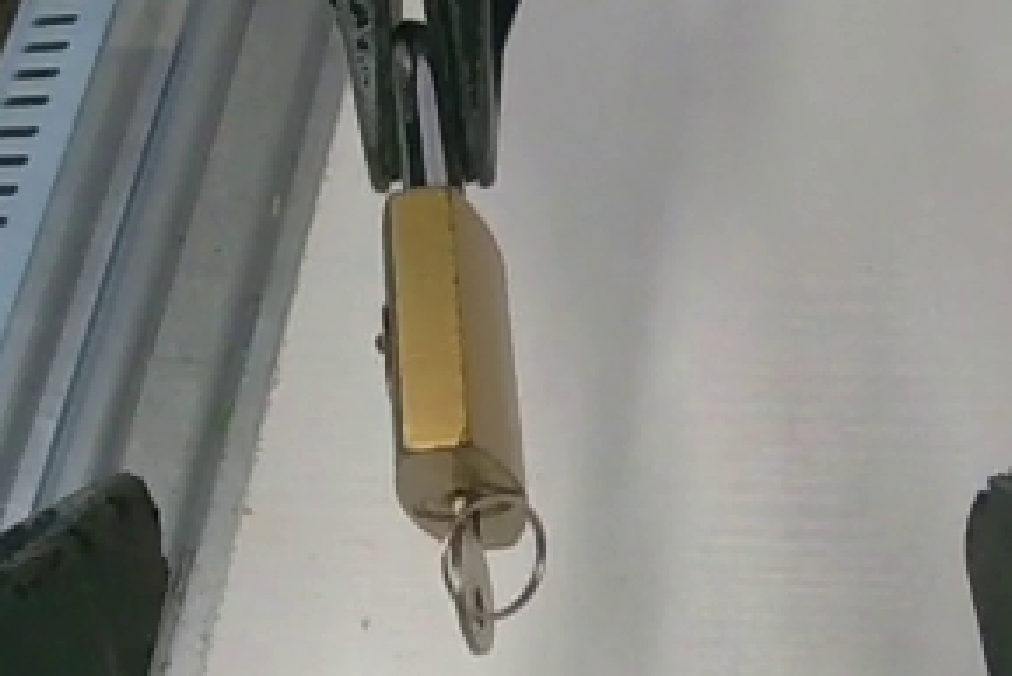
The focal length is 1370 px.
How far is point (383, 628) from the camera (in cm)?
33.9
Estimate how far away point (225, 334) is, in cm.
38.9
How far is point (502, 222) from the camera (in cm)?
38.4
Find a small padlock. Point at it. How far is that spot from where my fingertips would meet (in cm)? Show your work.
Where the fingertips would meet: pixel (569, 511), depth ≈ 14.9 cm
Small padlock: pixel (449, 348), depth ≈ 18.0 cm
Forward = object depth − fingertip depth = 18.0 − 14.9 = 3.1 cm
Right of the fingertips ≈ -1.6 cm
Down from the fingertips ≈ -1.8 cm
Distance = √(forward² + right² + down²) = √(3.1² + (-1.6)² + (-1.8)²) = 3.9 cm
